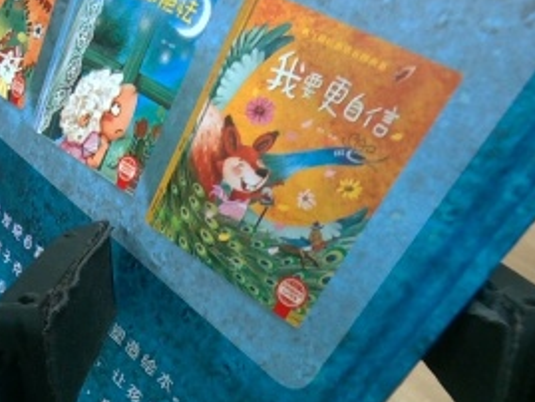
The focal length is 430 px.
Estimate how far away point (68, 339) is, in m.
0.071
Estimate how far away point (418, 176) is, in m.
0.066
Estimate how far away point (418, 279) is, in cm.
6.8
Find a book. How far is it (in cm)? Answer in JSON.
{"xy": [323, 98], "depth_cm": 8.3}
